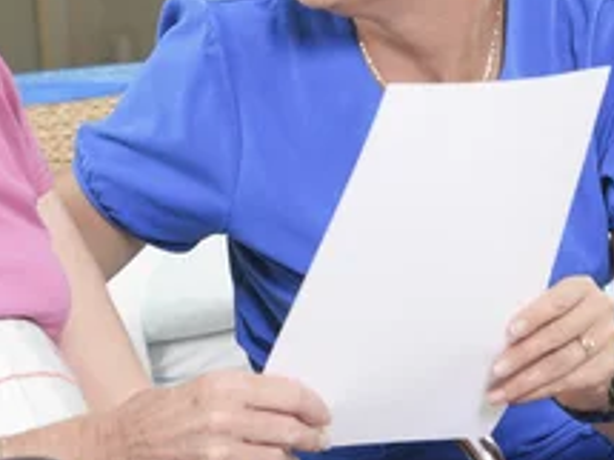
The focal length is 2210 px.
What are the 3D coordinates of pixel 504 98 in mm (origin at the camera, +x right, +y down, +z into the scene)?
(133, -88, 1480)

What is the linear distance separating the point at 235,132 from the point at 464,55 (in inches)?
8.8

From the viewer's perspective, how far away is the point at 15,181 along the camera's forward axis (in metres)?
1.65

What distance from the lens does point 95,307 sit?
5.62 ft

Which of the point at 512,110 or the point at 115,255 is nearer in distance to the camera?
the point at 512,110

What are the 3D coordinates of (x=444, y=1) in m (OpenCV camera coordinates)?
(0.12, -0.20, 1.96)

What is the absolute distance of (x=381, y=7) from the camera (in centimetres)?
193

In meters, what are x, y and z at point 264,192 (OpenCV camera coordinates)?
(-0.04, -0.03, 1.89)

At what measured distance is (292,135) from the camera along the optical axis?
191 centimetres

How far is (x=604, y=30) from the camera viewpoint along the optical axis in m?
1.94

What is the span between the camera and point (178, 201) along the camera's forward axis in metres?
1.90

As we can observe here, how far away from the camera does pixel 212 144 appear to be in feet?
6.22

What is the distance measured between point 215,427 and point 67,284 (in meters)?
0.31

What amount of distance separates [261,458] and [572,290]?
315mm

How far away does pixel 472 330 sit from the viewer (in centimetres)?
155

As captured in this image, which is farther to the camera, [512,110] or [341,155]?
[341,155]

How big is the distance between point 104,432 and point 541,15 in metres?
0.73

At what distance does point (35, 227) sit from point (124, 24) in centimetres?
320

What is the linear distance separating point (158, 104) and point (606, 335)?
48 cm

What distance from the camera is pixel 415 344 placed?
1.52 meters
